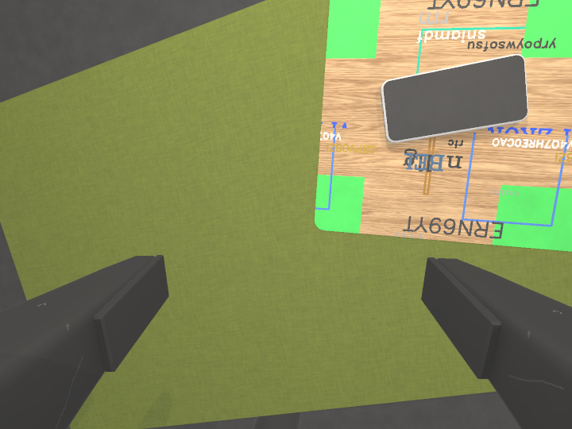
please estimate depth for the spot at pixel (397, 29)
Roughly 33.3 cm from the viewpoint.
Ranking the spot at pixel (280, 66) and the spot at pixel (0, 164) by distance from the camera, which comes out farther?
The spot at pixel (0, 164), I'd say.
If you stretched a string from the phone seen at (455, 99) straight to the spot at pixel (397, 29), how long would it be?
That's roughly 10.1 cm.
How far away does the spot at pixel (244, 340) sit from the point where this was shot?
41.3 cm from the camera.
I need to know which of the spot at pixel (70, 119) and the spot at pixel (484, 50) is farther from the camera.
That would be the spot at pixel (70, 119).
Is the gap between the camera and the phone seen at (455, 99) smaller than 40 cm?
yes
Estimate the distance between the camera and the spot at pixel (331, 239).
Estimated at 37.5 cm.
